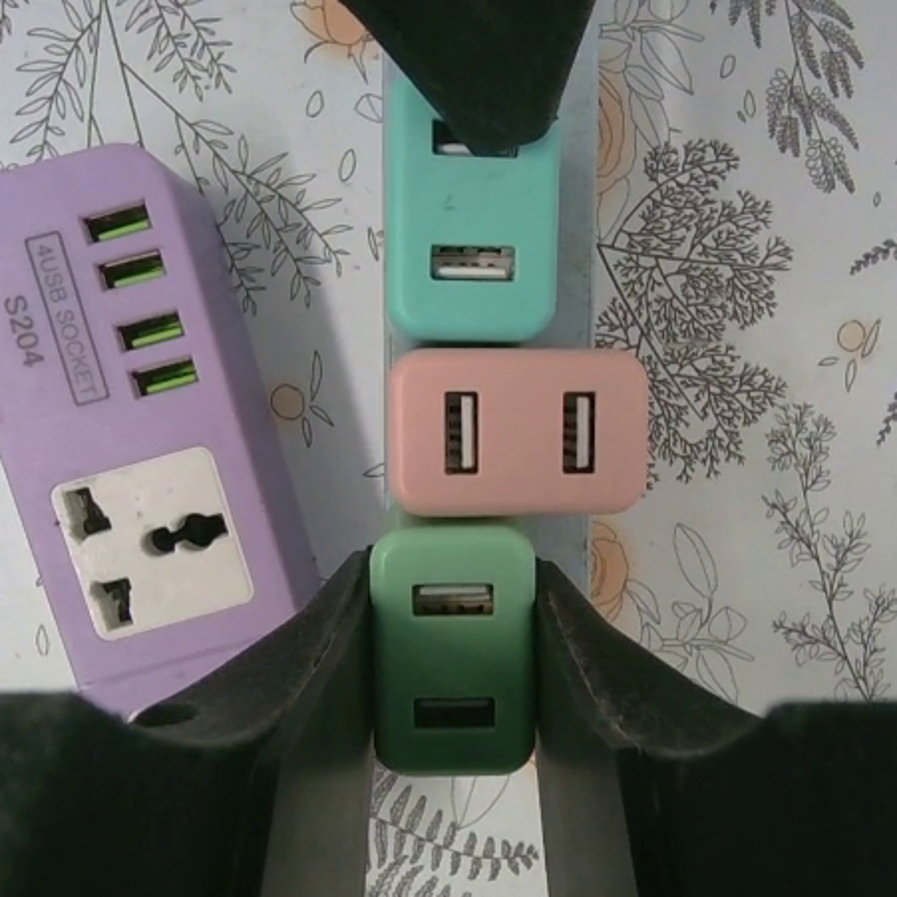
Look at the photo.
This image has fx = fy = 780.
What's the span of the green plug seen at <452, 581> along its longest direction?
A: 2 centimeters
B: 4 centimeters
B: 4 centimeters
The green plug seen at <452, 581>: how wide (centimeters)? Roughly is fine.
2 centimeters
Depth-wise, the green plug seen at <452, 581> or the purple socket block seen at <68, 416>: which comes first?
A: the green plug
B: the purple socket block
A: the green plug
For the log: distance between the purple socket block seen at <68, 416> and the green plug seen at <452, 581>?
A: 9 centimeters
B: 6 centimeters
A: 9 centimeters
